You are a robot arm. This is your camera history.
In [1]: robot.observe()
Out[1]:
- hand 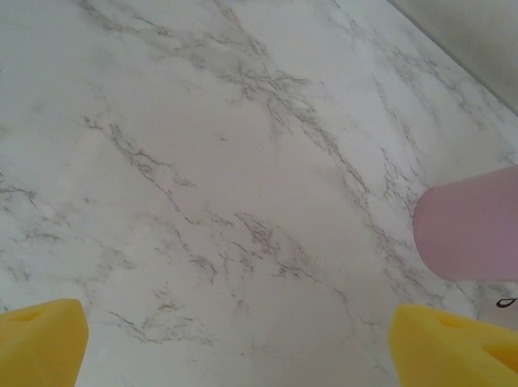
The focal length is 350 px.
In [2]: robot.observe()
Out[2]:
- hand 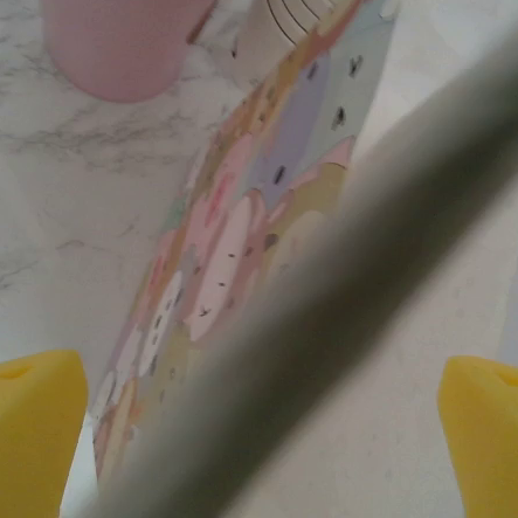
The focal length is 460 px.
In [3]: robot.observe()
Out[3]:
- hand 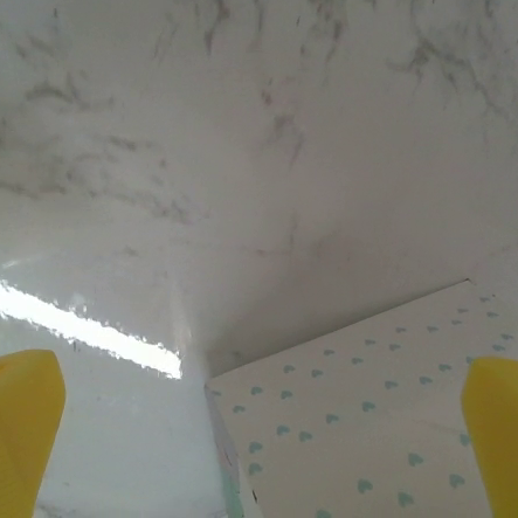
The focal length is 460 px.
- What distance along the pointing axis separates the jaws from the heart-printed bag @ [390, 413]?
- 0.019 meters
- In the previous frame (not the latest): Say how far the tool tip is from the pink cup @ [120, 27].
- 0.219 meters
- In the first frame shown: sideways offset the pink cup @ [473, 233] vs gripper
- right by 0.212 meters
